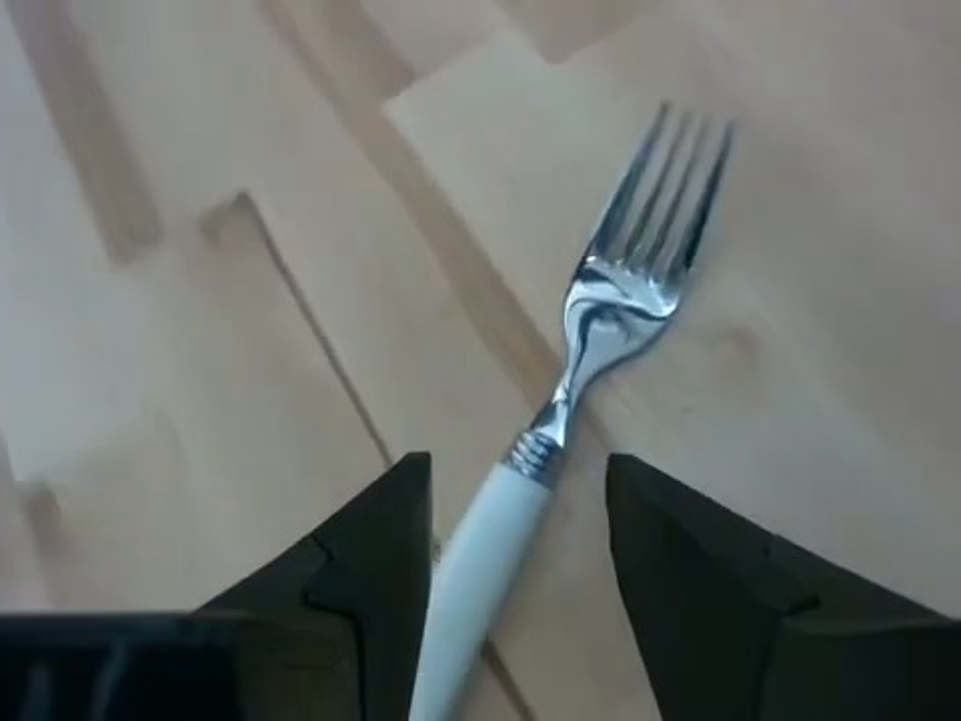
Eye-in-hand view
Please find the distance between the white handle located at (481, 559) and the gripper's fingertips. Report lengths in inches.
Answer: ~1.1in
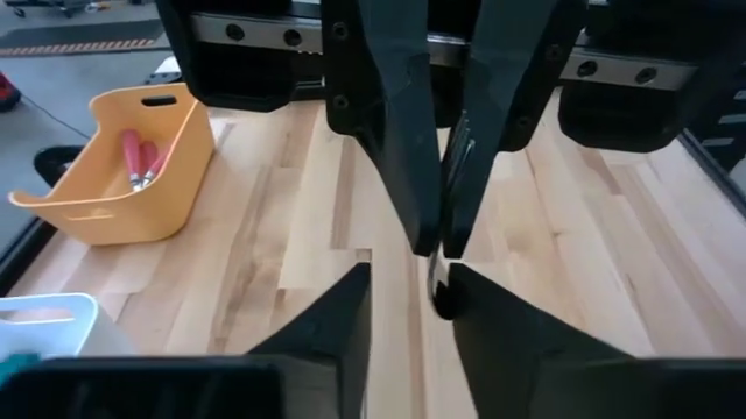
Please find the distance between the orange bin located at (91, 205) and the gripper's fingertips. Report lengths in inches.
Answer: ~14.0in
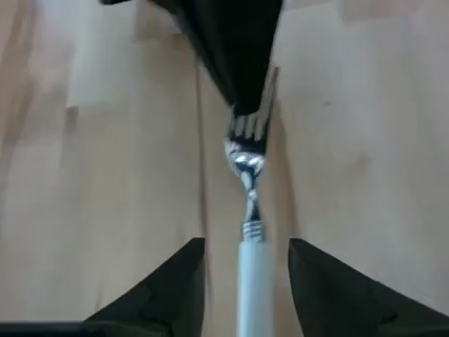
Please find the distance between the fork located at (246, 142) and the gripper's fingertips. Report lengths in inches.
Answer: ~2.9in
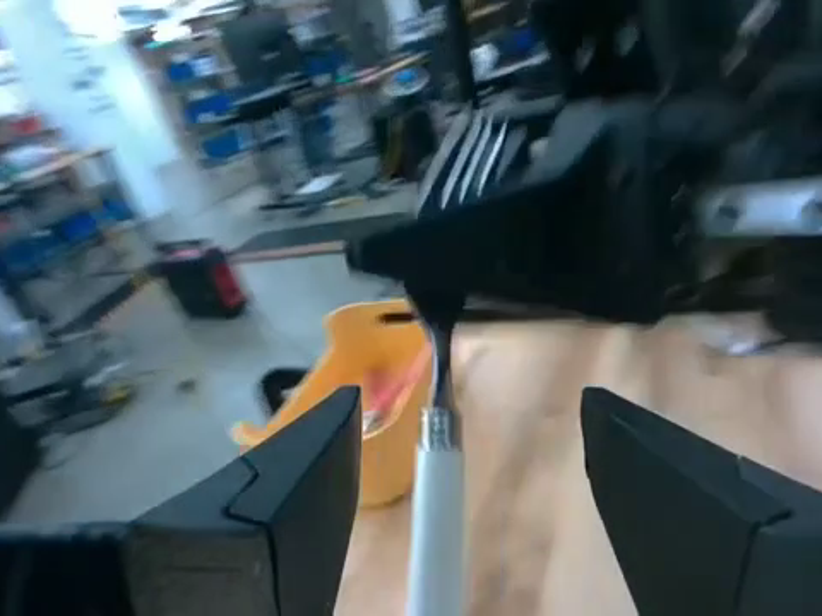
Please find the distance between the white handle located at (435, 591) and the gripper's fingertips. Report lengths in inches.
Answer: ~2.0in
